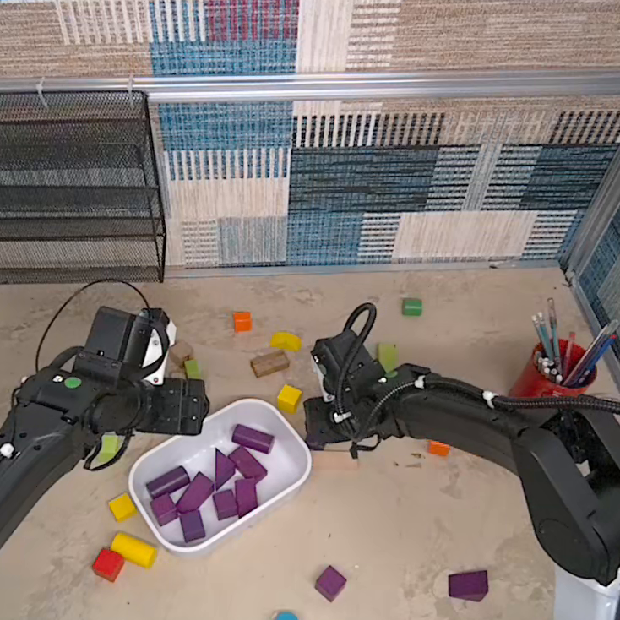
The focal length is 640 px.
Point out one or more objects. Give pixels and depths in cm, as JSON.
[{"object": "purple cube near yellow", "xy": [225, 502], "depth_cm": 91.7}, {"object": "purple cube", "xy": [330, 581], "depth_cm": 84.6}, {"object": "purple cube", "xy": [164, 509], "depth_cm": 90.5}, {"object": "purple rectangular block", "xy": [199, 488], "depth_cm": 93.5}, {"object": "small yellow cube block", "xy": [121, 508], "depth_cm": 91.1}, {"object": "dark wood grain block", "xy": [275, 361], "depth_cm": 108.9}]
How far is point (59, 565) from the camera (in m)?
0.886
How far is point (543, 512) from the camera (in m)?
0.534
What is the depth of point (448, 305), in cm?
117.9
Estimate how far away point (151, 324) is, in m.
0.676
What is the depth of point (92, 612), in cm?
84.6
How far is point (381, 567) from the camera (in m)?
0.875
